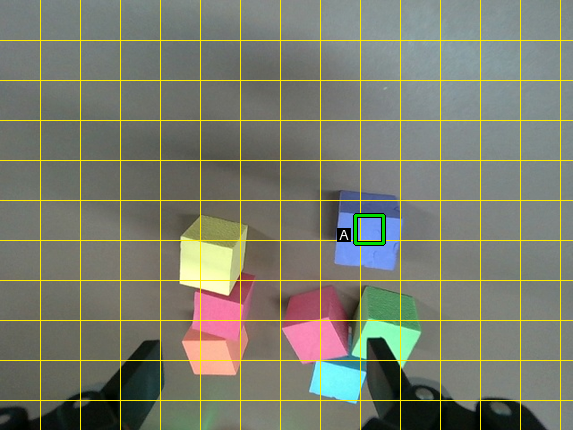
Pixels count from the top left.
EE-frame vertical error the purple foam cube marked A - up 2.8 centimetres
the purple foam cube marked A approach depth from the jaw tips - 16.9 centimetres
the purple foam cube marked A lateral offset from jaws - right 8.9 centimetres
